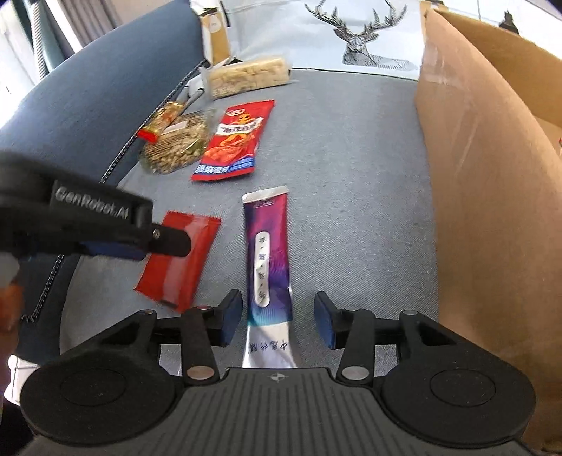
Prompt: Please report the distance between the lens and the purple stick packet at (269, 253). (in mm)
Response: 190 millimetres

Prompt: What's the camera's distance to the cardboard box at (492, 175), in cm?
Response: 9.2 centimetres

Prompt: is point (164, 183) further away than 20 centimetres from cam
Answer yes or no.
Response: Yes

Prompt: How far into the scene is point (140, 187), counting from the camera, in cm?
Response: 26.7 centimetres

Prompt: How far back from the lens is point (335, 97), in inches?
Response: 11.6 inches

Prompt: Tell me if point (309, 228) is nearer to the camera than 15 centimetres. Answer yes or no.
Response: No

